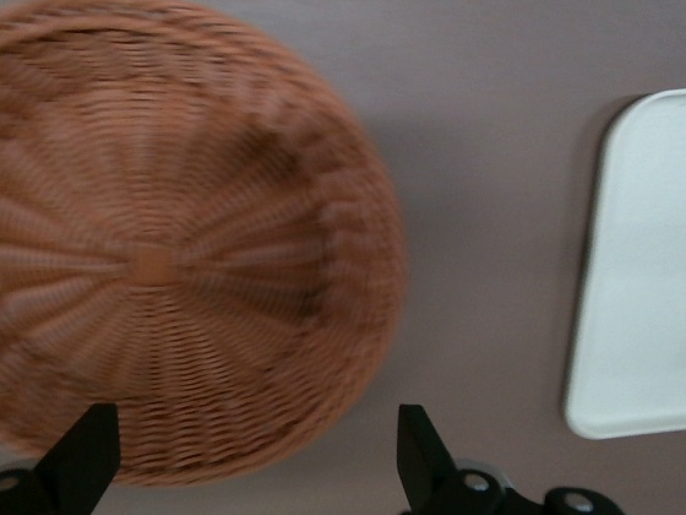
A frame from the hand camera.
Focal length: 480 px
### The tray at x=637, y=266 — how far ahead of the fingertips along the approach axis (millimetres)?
Approx. 178 mm

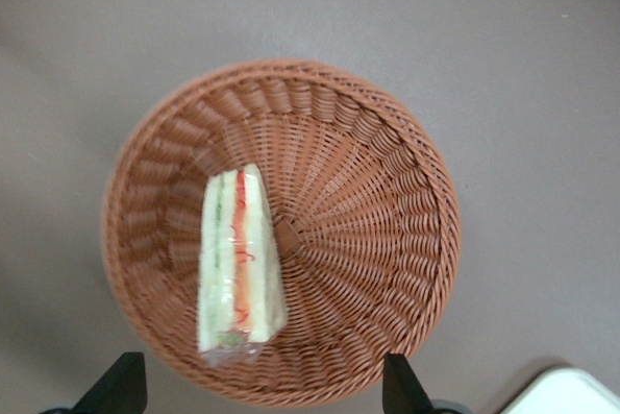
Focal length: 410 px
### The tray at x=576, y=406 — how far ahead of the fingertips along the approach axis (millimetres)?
Approx. 221 mm

